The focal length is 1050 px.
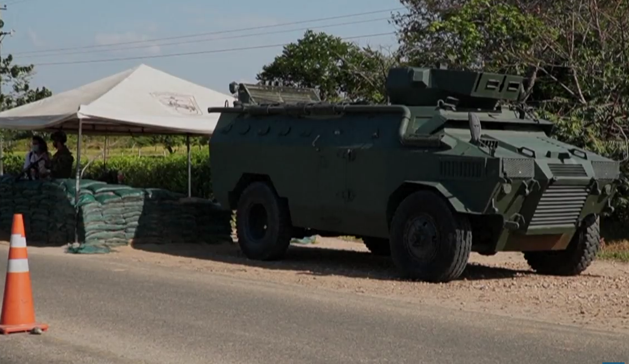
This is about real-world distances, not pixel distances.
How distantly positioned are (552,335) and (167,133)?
36.4 ft

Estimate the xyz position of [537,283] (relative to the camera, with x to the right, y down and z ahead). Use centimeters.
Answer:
(267, 121, 1257)

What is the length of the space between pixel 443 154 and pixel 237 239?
594 cm

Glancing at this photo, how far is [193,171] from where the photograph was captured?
25.6 metres

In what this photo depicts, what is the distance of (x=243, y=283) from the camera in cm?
1220

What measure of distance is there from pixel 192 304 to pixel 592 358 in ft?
13.7

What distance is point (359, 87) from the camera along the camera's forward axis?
2509 centimetres

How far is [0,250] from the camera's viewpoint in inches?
631

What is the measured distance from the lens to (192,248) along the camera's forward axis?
16625 mm

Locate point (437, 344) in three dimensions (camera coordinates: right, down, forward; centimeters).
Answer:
(98, 129, 838)

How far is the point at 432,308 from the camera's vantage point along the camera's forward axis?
10.4m

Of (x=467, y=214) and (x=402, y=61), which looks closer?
(x=467, y=214)

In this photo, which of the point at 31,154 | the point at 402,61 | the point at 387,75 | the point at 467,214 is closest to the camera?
the point at 467,214

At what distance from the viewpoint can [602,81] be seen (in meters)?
18.5

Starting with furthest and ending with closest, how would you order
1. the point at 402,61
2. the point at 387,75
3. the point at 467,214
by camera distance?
the point at 402,61 → the point at 387,75 → the point at 467,214

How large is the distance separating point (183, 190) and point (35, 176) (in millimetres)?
7588

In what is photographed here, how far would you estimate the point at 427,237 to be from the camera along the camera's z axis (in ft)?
40.8

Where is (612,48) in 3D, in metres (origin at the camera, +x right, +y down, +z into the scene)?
(5.48, -2.46, 19.34)

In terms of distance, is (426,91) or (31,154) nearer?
(426,91)

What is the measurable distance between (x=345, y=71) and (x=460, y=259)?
14.4 metres

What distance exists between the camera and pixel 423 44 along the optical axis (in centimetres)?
2452

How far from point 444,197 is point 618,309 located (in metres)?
2.50

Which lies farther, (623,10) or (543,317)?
(623,10)
